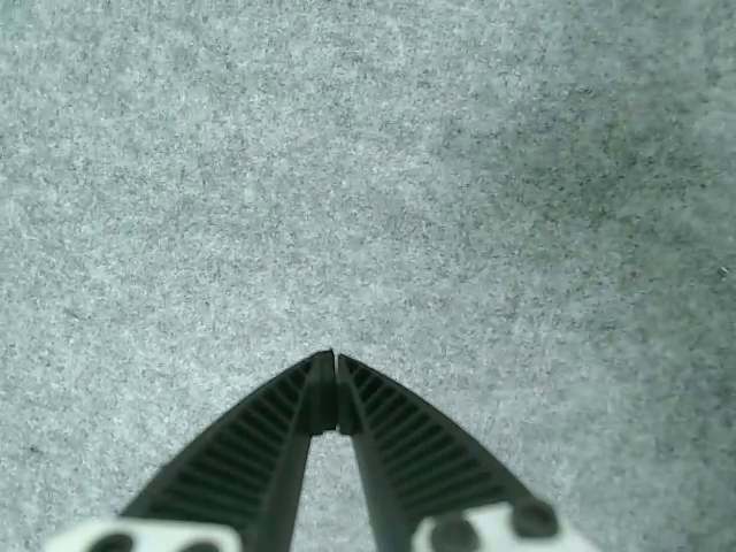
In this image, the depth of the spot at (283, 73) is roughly 247 mm.
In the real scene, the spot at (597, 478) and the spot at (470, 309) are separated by 102 mm, point to point.
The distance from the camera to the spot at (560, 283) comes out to 244 mm.
